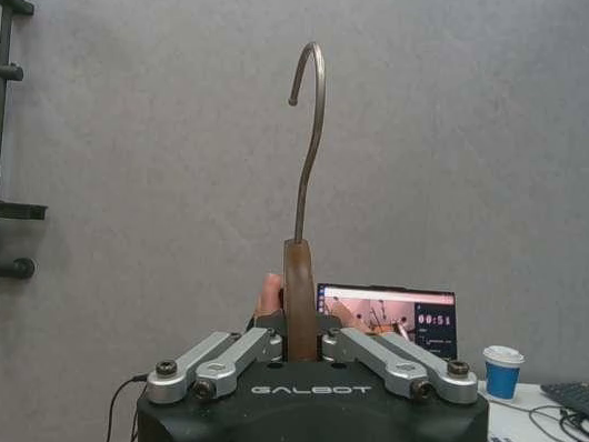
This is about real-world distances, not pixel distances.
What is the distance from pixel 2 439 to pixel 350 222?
3.724ft

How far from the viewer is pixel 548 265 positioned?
123.9 centimetres

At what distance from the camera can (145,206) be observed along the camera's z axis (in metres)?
1.175

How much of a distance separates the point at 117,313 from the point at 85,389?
23.0 cm

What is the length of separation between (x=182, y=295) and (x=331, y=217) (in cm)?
46.3

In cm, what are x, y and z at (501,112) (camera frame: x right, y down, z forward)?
(57.3, -30.0, 122.6)

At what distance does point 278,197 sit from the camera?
1194 millimetres

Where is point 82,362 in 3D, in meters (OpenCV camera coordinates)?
(-0.584, 0.392, 1.168)

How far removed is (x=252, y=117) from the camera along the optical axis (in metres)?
1.188

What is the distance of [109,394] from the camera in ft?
3.826

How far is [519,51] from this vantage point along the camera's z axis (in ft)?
4.027

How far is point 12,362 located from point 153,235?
52.7 cm

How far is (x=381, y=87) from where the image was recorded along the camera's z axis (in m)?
1.207

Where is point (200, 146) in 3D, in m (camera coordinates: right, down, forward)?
(-0.256, -0.205, 1.181)

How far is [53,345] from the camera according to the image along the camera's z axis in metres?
1.163

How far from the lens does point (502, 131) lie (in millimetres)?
1227

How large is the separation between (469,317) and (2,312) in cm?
129.2

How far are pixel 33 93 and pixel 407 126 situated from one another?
3.372ft
